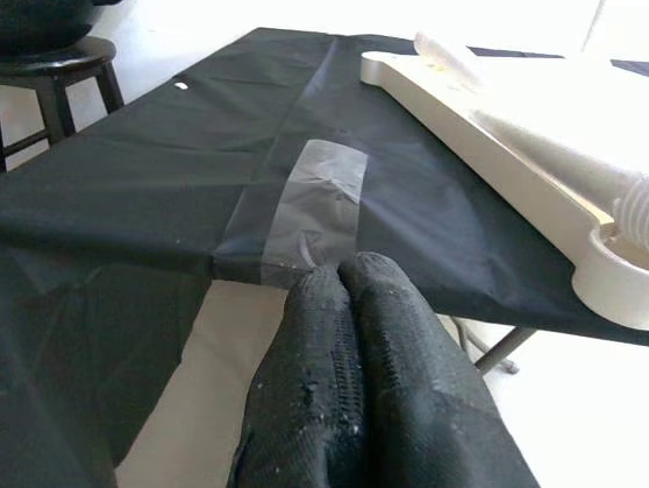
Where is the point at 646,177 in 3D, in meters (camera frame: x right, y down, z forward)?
(0.154, -0.032, 0.229)

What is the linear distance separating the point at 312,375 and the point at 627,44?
1120 millimetres

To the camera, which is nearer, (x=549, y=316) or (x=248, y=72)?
(x=549, y=316)

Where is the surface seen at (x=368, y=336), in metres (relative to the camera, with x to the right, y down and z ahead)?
(0.006, 0.013, 0.069)

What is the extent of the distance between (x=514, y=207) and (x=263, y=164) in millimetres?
181

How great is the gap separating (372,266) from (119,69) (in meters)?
1.086

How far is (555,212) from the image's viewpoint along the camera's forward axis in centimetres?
28.6

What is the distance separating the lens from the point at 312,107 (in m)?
0.475

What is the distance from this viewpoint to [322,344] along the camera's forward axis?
0.067 m

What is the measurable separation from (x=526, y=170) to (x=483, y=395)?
0.278 meters

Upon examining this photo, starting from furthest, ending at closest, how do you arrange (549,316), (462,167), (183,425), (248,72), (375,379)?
1. (183,425)
2. (248,72)
3. (462,167)
4. (549,316)
5. (375,379)

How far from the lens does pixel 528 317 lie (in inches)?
9.70

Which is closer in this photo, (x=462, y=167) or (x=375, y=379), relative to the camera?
(x=375, y=379)

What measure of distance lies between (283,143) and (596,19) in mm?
828

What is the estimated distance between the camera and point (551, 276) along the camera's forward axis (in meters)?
0.268

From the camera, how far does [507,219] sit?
1.034 feet

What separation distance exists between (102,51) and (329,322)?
86.1cm

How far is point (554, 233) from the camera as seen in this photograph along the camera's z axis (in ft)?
0.943

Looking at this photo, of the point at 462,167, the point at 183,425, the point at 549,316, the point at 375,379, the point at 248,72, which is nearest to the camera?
the point at 375,379

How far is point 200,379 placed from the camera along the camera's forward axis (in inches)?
35.38

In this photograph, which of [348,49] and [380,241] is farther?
[348,49]

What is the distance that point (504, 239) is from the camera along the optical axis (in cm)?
29.5

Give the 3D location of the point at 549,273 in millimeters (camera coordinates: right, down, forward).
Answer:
(127, 16, 271)
